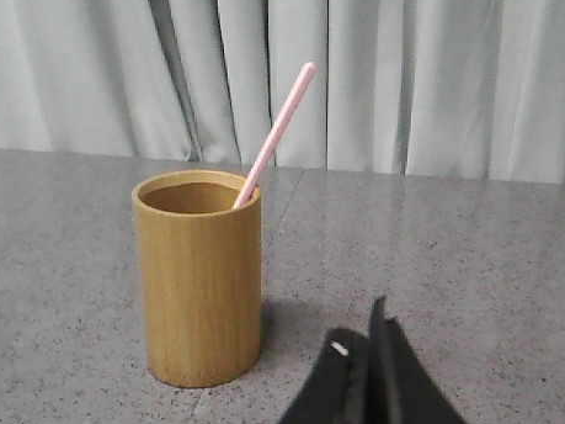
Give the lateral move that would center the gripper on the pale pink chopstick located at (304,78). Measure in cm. 3.8 left
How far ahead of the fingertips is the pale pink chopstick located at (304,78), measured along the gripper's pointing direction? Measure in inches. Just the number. 12.1
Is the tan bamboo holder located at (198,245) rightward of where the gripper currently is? no
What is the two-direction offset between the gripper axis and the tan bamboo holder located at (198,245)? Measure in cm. 10.0 left and 8.3 down
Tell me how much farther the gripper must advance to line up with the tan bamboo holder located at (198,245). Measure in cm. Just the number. 24.2
